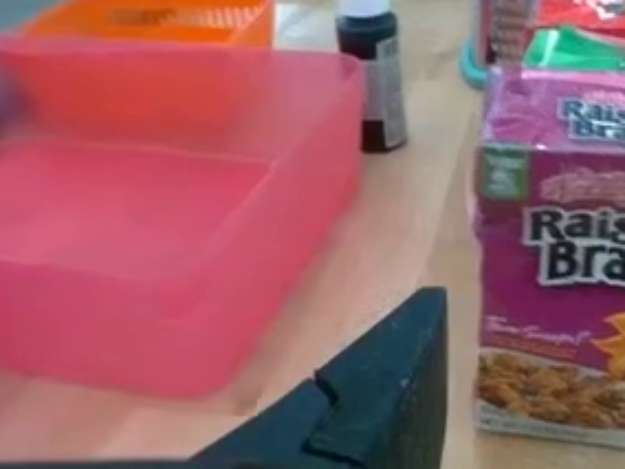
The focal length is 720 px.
**Question:** Find the real distance, not the image one, between the point at (161, 238) and the point at (67, 360).
A. 2.0 inches
B. 3.8 inches
**Answer:** B

**Question:** How far is the point at (71, 102) from where the picture was taken?
A. 62.1 inches
B. 33.5 inches
C. 9.8 inches
D. 18.1 inches
**Answer:** D

**Question:** For this image, determine the depth of the point at (75, 342).
A. 19.7 inches
B. 11.1 inches
C. 35.0 inches
D. 62.1 inches
**Answer:** B

**Question:** Estimate how far from the lens the point at (161, 238) is.
A. 7.8 inches
B. 14.8 inches
**Answer:** B

